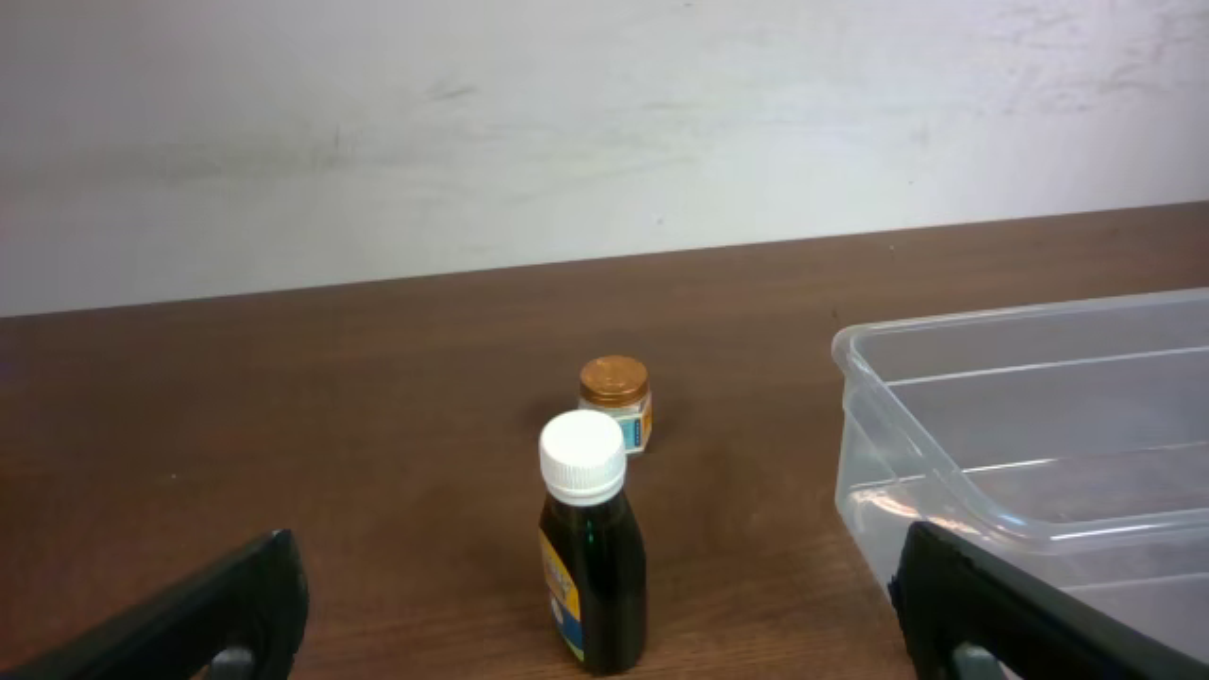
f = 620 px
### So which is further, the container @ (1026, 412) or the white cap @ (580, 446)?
container

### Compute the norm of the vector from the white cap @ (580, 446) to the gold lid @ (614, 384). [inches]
5

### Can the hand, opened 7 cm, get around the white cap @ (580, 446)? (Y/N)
Y

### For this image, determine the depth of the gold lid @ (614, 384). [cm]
35

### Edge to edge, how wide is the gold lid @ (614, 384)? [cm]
4

